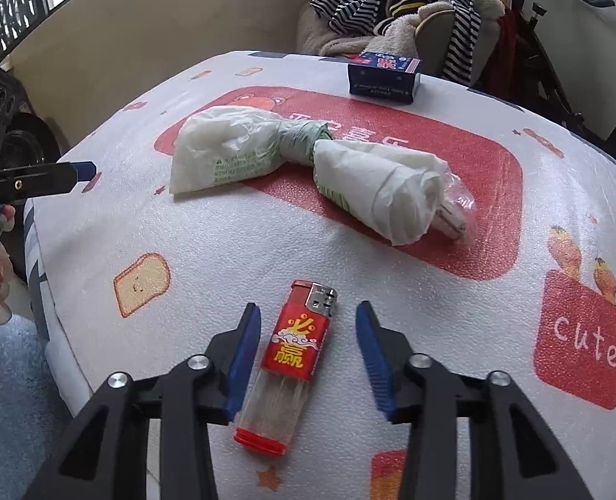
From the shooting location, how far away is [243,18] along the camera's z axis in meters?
0.734

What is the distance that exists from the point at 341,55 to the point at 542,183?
2.147 feet

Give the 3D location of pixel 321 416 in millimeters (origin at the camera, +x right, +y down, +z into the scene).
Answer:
(6, 72, 103)

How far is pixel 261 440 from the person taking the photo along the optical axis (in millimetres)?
93

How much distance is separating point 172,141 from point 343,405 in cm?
30.1

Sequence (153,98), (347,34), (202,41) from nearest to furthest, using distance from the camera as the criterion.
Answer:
(153,98)
(347,34)
(202,41)

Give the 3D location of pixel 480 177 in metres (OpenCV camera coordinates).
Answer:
(0.137, -0.056, 0.183)

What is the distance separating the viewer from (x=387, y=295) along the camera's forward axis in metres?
0.135

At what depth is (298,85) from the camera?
326mm

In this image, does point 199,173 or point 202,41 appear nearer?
point 199,173

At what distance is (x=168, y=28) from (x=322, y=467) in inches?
47.51

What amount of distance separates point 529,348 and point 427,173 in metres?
0.106

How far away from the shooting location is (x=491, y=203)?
16.5cm

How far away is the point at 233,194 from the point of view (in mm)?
196

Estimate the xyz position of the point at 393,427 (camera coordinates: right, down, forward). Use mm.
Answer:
(36, 76, 96)

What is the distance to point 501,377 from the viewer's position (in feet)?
0.205

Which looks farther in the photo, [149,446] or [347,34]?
[347,34]

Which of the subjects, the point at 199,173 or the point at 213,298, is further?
the point at 199,173

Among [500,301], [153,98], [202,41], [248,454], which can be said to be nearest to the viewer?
[248,454]

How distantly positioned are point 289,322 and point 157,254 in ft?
0.361

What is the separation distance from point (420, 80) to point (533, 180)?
0.740 ft

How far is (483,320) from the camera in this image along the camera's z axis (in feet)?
0.387

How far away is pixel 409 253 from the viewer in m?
0.149
